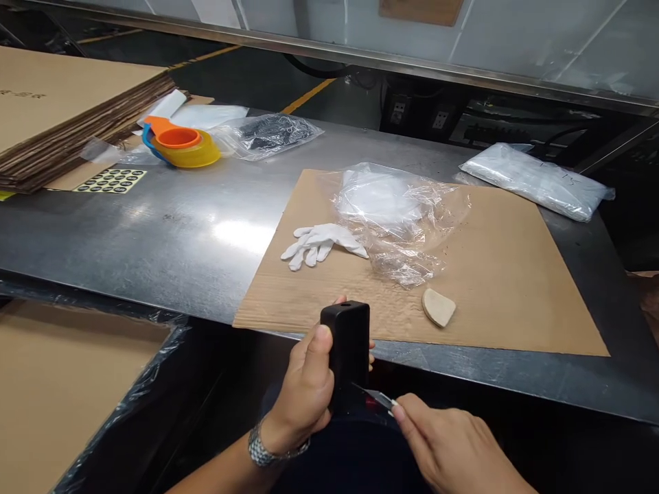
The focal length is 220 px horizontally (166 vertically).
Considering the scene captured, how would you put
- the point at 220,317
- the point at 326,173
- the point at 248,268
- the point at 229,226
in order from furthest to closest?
the point at 326,173
the point at 229,226
the point at 248,268
the point at 220,317

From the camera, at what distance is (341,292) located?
34.1 centimetres

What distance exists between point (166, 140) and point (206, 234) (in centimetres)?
29.4

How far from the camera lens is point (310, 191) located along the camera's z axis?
46.5cm

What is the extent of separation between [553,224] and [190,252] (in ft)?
2.340

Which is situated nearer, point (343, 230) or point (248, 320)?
point (248, 320)

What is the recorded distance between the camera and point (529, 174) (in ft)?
1.453

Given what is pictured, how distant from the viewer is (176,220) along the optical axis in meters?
0.444

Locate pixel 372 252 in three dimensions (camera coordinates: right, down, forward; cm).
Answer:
(7.2, 1.1, 35.1)

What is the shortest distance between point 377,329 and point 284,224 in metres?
0.287

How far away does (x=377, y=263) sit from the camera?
33.5 centimetres

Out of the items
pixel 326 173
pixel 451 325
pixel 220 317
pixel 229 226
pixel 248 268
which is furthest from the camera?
pixel 326 173

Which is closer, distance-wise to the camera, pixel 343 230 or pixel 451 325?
pixel 451 325

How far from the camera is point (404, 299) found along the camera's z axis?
328 millimetres

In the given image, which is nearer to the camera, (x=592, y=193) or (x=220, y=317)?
(x=220, y=317)

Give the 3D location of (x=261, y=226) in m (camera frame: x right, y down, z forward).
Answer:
(-0.123, -0.050, 0.427)

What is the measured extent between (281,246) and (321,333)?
241 mm

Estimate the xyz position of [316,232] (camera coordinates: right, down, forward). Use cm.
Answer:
(-2.1, -3.4, 38.2)

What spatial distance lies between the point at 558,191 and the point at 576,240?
146mm

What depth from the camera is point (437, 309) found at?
0.301 m

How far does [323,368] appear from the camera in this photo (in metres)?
0.180

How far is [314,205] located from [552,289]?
0.476 metres

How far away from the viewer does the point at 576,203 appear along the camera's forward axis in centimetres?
38.8
